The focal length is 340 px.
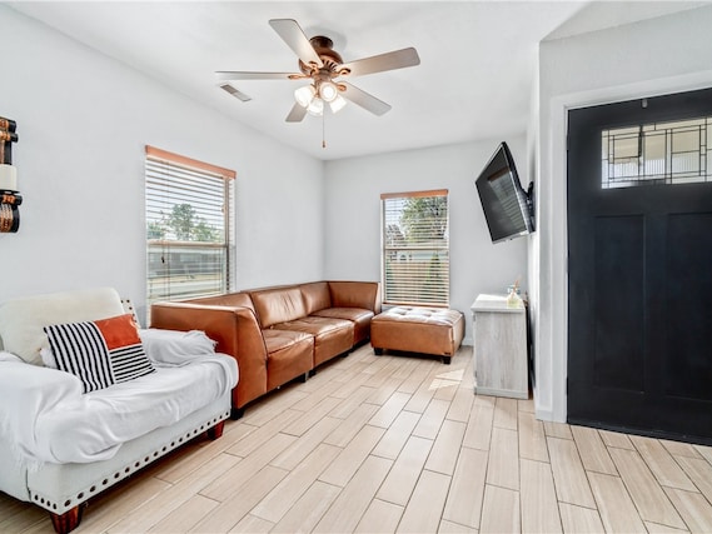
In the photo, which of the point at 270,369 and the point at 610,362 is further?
the point at 270,369

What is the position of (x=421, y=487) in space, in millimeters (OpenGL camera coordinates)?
(335, -1121, -1731)

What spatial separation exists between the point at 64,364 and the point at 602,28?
12.5 feet

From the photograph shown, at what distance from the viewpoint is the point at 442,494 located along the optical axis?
167 centimetres

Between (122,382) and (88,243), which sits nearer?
(122,382)

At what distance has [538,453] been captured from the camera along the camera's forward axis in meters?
2.00

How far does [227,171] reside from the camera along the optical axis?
11.9 feet

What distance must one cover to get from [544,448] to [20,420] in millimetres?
2676

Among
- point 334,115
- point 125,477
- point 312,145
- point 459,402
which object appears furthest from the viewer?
point 312,145

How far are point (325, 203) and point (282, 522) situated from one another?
452cm

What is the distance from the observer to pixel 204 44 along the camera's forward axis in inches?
96.1

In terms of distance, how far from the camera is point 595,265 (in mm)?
2277

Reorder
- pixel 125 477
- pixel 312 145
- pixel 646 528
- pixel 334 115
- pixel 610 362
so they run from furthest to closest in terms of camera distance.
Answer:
pixel 312 145 → pixel 334 115 → pixel 610 362 → pixel 125 477 → pixel 646 528

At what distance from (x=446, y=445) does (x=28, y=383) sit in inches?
84.6

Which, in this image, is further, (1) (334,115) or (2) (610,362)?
(1) (334,115)

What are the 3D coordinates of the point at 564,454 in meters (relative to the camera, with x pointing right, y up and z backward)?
(1.24, -1.11, -1.98)

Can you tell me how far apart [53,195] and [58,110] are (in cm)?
57

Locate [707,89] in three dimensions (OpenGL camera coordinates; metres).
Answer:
(2.15, 1.09, -2.00)

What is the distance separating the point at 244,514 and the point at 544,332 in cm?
215

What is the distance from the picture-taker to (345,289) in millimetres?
5003

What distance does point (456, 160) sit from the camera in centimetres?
456

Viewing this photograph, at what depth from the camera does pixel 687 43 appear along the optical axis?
2.04 m

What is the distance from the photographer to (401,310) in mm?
4428
